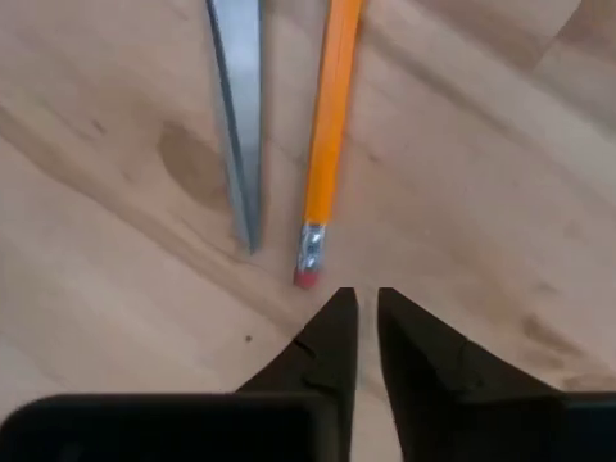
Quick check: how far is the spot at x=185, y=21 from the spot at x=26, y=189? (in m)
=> 0.081 m
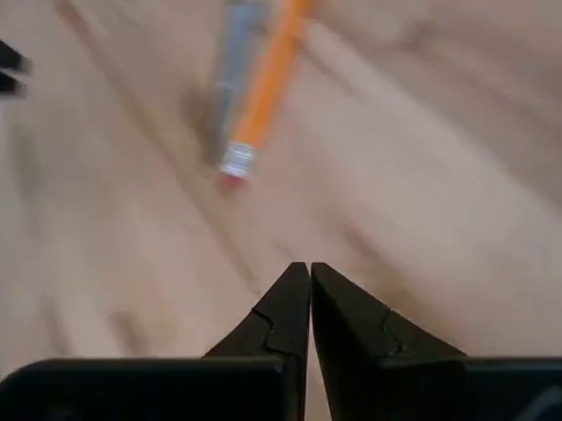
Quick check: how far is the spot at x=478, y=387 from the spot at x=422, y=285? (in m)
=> 0.087 m
